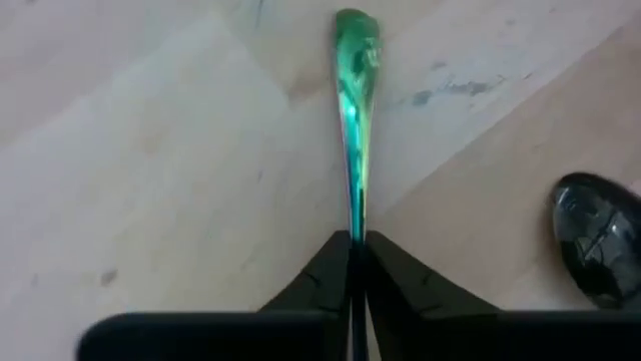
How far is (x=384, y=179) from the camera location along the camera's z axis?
4.15 inches

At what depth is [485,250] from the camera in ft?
0.34

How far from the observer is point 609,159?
10.9cm

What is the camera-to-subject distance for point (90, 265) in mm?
100

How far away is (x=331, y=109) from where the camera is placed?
0.348 feet

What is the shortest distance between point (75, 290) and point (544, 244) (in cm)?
15.0

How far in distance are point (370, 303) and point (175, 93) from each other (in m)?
0.09

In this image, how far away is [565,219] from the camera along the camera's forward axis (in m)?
0.10

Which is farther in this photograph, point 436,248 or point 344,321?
point 436,248

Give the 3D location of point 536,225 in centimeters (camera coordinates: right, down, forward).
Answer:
(7.0, 1.4, 10.6)

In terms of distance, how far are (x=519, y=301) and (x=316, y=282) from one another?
76 millimetres

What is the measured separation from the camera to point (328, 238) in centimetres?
10.3

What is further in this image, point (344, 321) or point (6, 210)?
point (6, 210)

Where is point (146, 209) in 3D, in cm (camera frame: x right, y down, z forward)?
(-5.6, 0.8, 10.2)

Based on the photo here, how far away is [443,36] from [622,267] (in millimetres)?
93

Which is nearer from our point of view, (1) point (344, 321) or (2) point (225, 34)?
(1) point (344, 321)

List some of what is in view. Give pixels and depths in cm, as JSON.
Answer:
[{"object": "wooden desk", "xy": [150, 181], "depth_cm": 10.2}, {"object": "slim iridescent green metal spoon", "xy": [355, 100], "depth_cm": 10.3}]

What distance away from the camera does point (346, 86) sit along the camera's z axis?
0.342 ft
